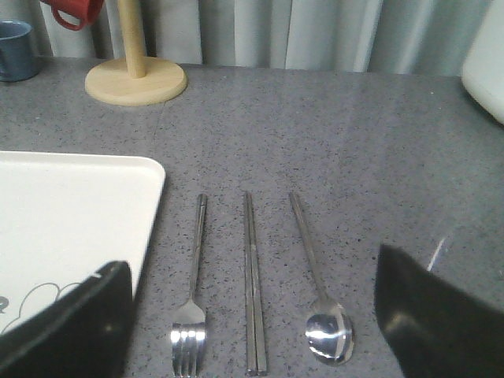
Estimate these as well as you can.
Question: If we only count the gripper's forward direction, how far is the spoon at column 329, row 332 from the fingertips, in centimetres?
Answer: 14.1

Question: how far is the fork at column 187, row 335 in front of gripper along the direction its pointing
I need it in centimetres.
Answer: 12.8

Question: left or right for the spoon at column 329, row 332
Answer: right

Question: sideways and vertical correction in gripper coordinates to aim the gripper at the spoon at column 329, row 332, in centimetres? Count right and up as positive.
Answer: [5.7, -14.3]

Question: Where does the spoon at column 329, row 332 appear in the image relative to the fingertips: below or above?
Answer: below

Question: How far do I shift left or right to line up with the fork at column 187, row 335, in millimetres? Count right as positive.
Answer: -49

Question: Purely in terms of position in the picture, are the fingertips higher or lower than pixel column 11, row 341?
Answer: higher

